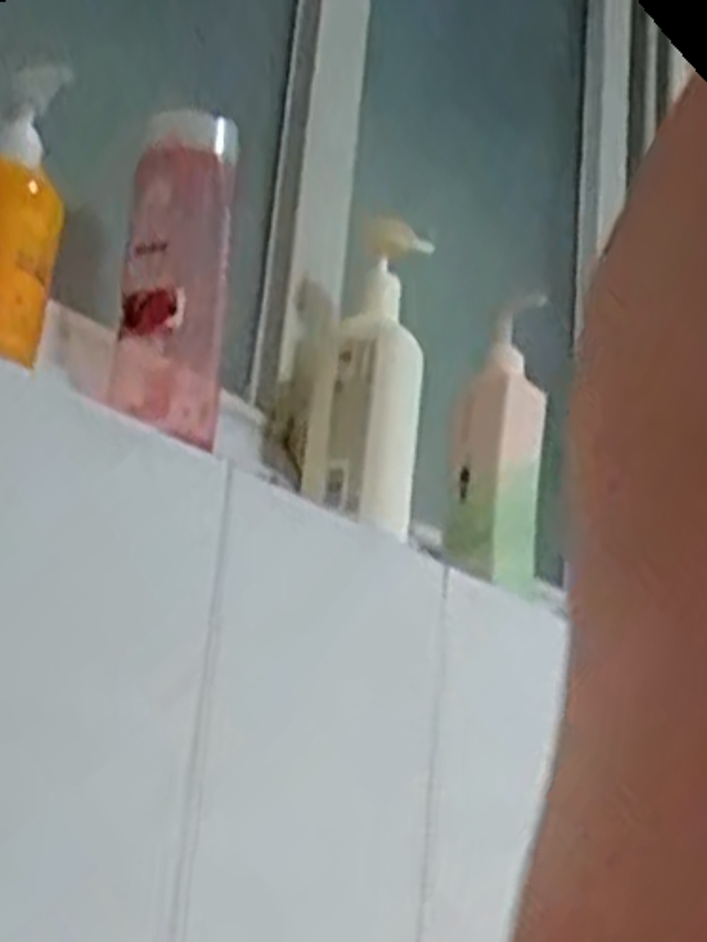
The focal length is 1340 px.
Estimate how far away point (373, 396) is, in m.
0.869
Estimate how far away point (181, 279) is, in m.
0.749
